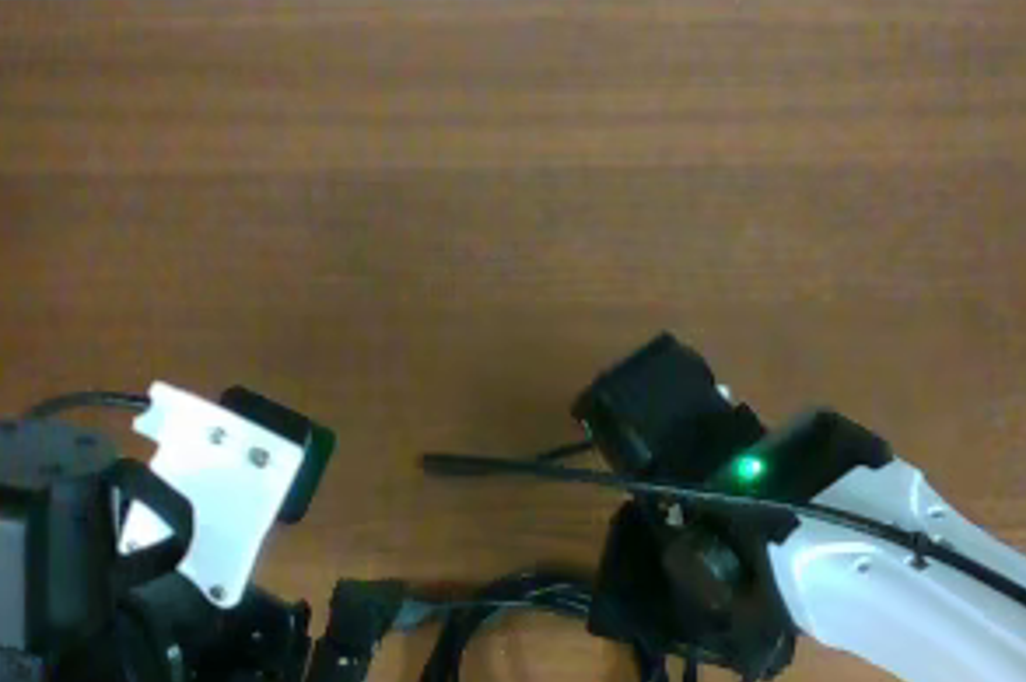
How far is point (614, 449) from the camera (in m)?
0.713
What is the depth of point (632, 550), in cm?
79.4
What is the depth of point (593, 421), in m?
0.715
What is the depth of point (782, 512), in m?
0.601
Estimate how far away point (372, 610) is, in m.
0.607
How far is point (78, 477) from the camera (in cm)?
49.7
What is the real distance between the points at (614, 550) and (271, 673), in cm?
23.9
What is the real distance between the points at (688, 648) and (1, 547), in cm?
39.4
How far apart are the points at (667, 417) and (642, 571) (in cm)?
13.0
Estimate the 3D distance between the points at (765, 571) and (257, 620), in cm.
19.3
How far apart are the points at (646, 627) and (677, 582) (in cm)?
4.7
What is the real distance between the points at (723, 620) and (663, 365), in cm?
13.1
